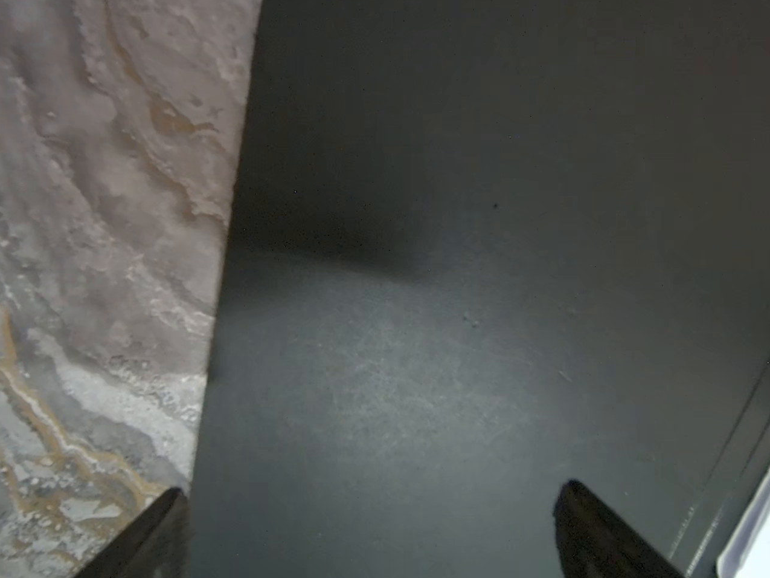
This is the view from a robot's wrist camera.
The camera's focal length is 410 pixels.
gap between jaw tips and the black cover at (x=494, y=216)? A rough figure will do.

9cm

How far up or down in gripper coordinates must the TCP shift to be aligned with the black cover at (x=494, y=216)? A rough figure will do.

up 5cm

